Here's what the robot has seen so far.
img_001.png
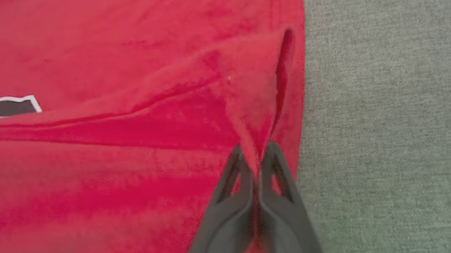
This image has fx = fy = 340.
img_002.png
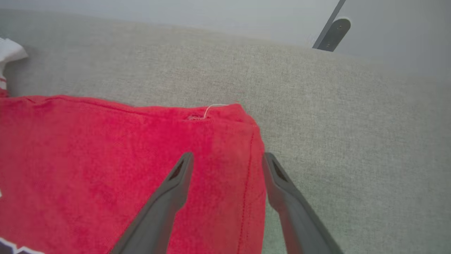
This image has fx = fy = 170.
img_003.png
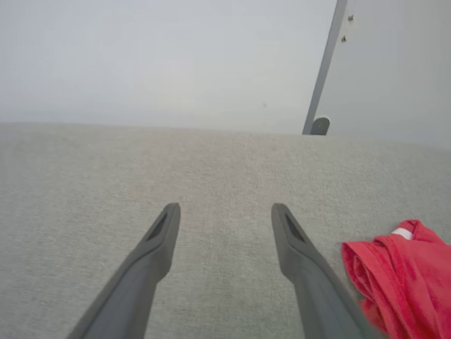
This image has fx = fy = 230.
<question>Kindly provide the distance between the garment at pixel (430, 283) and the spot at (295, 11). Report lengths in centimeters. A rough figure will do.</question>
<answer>43 centimetres</answer>
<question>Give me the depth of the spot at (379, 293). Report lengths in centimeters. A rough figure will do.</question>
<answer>16 centimetres</answer>
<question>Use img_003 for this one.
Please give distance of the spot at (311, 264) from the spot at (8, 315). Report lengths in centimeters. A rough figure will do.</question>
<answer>25 centimetres</answer>
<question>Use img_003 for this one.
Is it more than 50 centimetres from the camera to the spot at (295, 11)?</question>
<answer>No</answer>
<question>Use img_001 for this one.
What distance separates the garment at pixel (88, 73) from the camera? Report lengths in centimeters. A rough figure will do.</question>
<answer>19 centimetres</answer>
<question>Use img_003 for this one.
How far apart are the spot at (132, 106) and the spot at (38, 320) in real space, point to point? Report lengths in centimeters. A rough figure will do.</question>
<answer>48 centimetres</answer>
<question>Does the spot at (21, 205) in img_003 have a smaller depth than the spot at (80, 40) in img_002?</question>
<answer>No</answer>
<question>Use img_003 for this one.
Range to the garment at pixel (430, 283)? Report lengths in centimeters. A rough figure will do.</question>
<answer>16 centimetres</answer>
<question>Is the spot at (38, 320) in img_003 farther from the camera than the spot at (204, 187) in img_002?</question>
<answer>Yes</answer>
